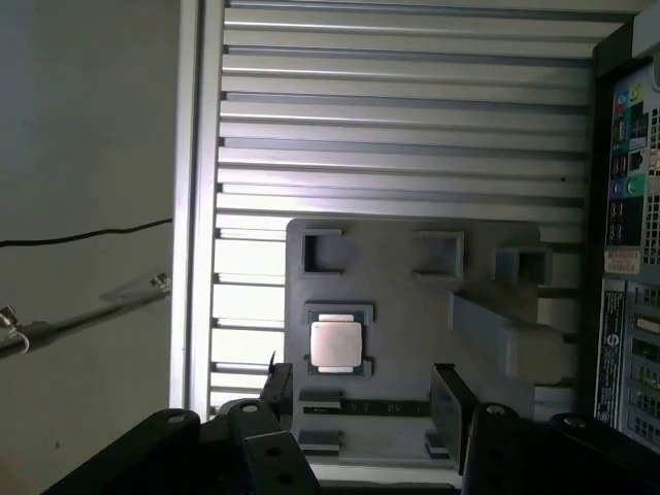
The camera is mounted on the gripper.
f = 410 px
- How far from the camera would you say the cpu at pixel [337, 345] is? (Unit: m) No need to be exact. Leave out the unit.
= 0.34
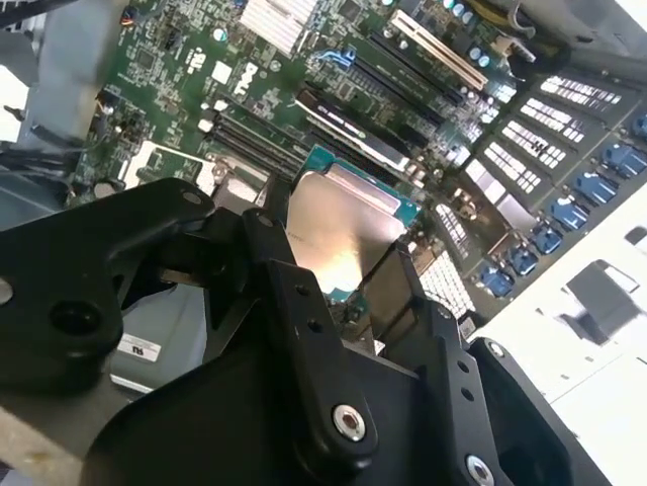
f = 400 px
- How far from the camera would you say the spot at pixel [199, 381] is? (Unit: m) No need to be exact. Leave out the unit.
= 0.07
